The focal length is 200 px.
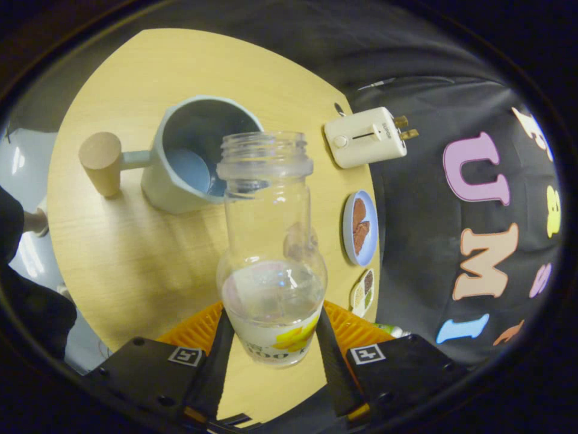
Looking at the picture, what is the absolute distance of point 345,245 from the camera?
40.9 cm

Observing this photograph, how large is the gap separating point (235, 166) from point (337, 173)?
40.5 centimetres

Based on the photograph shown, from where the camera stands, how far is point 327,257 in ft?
1.240

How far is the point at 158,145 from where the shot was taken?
89mm

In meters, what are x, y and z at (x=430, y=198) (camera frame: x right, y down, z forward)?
(0.560, -0.089, 0.631)

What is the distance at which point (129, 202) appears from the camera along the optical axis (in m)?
0.155

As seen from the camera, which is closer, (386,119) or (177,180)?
(177,180)

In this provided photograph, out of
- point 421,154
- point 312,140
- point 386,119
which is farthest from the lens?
point 421,154

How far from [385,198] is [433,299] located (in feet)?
1.824

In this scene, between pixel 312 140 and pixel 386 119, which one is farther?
pixel 312 140

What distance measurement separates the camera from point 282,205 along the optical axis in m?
0.084

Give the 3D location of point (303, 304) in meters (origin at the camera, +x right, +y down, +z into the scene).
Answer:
(0.008, 0.051, 0.091)

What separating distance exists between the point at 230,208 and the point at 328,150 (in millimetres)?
410

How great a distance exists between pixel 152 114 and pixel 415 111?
93.9 cm

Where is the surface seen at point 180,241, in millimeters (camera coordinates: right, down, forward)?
(-118, 30, 192)

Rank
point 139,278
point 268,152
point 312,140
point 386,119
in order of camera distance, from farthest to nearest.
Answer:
point 312,140
point 386,119
point 139,278
point 268,152

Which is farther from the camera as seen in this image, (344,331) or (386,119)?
(386,119)

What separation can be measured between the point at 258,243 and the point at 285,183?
0.033m

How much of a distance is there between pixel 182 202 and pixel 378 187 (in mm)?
823

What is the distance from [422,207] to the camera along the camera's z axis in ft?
2.154

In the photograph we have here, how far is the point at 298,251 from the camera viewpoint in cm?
9.5

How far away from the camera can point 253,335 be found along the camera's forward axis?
0.093 meters

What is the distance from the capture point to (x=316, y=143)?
0.406 metres
